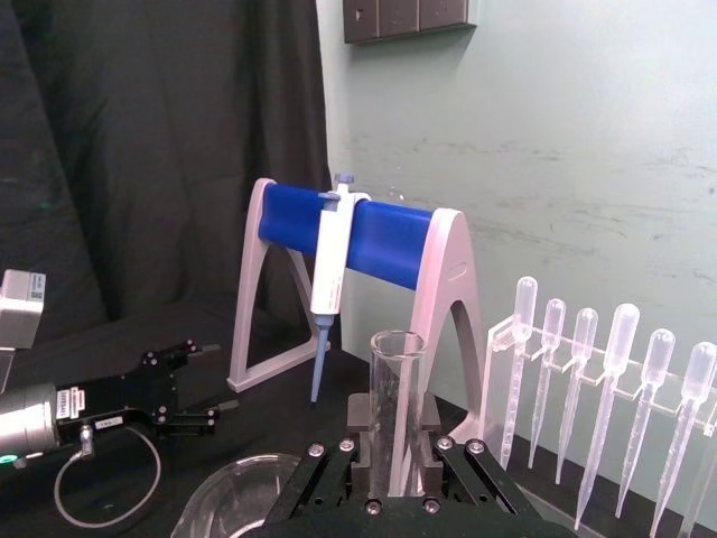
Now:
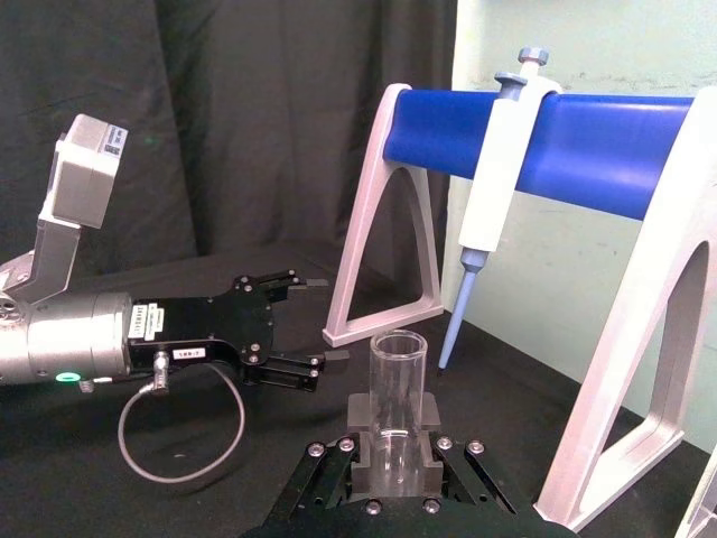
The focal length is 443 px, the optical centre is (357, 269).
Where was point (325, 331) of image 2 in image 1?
[229, 379]
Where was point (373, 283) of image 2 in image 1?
[273, 327]
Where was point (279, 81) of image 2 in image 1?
[171, 158]
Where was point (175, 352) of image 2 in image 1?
[97, 423]
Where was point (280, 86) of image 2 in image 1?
[172, 163]
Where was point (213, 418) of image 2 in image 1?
[134, 469]
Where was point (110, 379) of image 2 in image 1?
[41, 453]
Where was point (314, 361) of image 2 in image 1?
[210, 412]
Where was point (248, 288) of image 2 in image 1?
[153, 362]
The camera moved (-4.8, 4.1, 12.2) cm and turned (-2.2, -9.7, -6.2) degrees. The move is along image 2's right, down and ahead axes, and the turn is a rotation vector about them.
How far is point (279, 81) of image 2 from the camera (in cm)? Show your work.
Match in image 1: (171, 158)
Lens distortion: small
Without the rotation = (171, 158) rotated by (2.2, 9.7, 6.2) degrees = (266, 131)
Disparity in y = 131 − 81 = 50 px
Pixels from centre = 131 − 269 = -138 px
Depth = (focal length × move down − pixels from centre × move ahead) ÷ disparity = (443 × 4.1 − (-138) × 12.2) ÷ 50 = (1816.3 − (-1683.6)) ÷ 50 = 3499.9 ÷ 50 = 70.0 cm
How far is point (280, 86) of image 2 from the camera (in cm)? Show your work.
Match in image 1: (172, 163)
Lens distortion: small
Without the rotation = (172, 163) rotated by (2.2, 9.7, 6.2) degrees = (266, 136)
Disparity in y = 136 − 86 = 50 px
Pixels from centre = 136 − 269 = -133 px
Depth = (focal length × move down − pixels from centre × move ahead) ÷ disparity = (443 × 4.1 − (-133) × 12.2) ÷ 50 = (1816.3 − (-1622.6)) ÷ 50 = 3438.9 ÷ 50 = 68.8 cm
